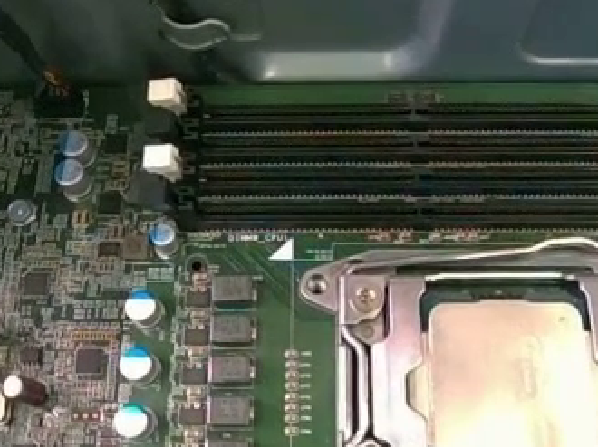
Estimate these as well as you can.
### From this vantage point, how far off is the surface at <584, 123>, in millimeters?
Roughly 202 millimeters.

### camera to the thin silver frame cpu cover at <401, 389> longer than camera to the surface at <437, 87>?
No.

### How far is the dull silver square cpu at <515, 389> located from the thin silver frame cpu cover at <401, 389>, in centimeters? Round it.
Roughly 3 centimeters.

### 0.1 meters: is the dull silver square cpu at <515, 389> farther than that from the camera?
Yes.

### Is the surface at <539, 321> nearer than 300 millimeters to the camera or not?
Yes.

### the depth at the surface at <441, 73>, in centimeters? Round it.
Roughly 21 centimeters.

